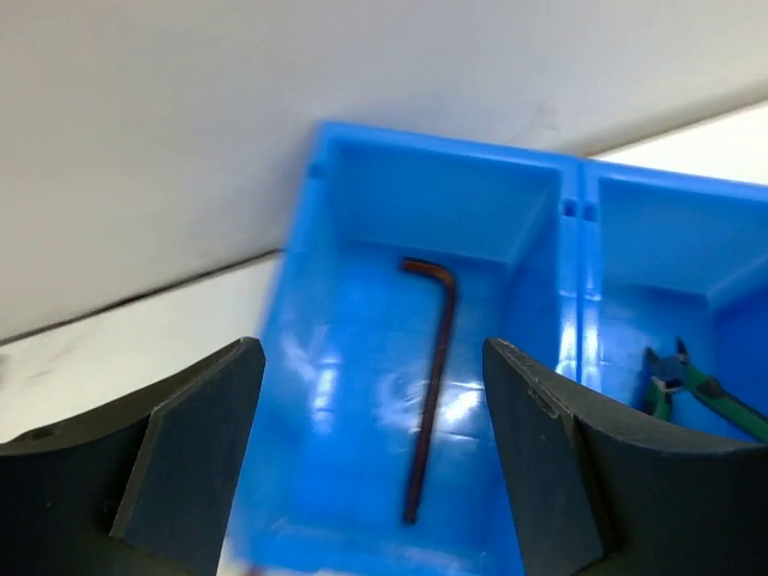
Q: On which side of the bin at column 396, row 168 do the gripper's jaws appear in the photo, left or right?
A: left
Q: Tell me: right or left, which direction moves the gripper away from the hex key at column 433, row 384?
A: left
Q: Image-space vertical direction needed to move the hex key at column 433, row 384 onto the bin at column 396, row 168: up or down?
A: up
